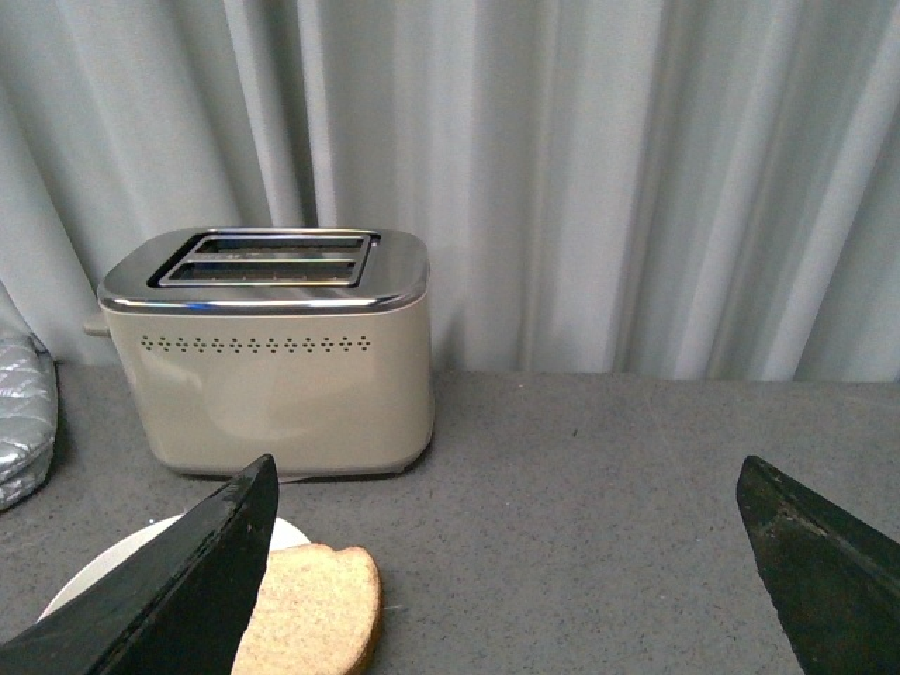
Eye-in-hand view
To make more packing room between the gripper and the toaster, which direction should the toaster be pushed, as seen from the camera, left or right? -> left
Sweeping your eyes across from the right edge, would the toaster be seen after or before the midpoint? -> after
